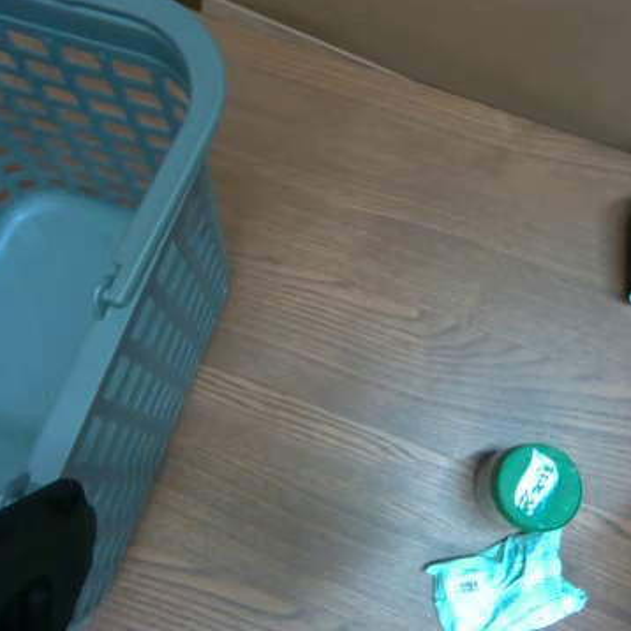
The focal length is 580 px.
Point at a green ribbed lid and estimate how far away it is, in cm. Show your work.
Position in the image: (534, 480)
Opposite edges: (492, 488), (582, 488)
Size in the image = 582 - 492 = 90 px
Real size ≈ 6.9 cm
Depth = focal length * real size / size in the image = 580 * 6.9 / 90 = 44.5 cm
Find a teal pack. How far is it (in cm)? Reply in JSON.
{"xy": [504, 589], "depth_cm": 46.7}
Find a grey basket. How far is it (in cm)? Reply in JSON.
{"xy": [22, 272], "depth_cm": 53.2}
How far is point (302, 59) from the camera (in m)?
0.646
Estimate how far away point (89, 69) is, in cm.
35.6
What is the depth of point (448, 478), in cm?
51.4
